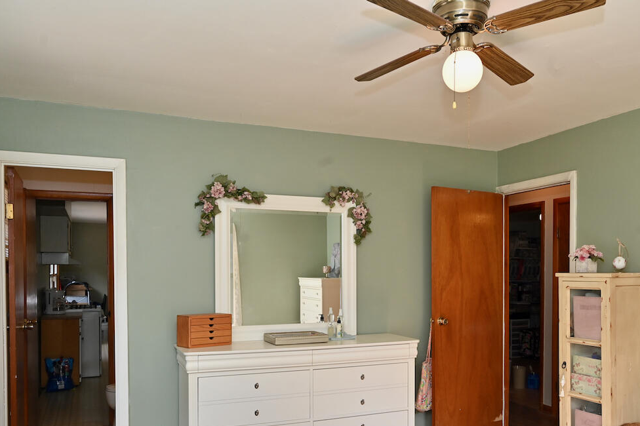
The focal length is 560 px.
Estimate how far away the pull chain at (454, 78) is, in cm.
204.5
